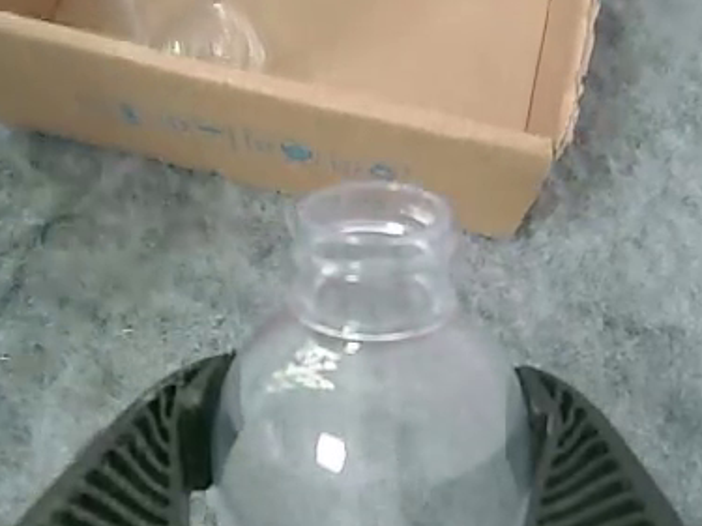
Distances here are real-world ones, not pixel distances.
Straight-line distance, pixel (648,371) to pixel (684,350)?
1.1 centimeters
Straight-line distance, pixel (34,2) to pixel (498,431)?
20.4 centimeters
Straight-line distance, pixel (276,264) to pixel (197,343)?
3.0 centimeters
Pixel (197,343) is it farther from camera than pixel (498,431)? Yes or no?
Yes
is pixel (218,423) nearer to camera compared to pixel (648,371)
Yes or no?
Yes
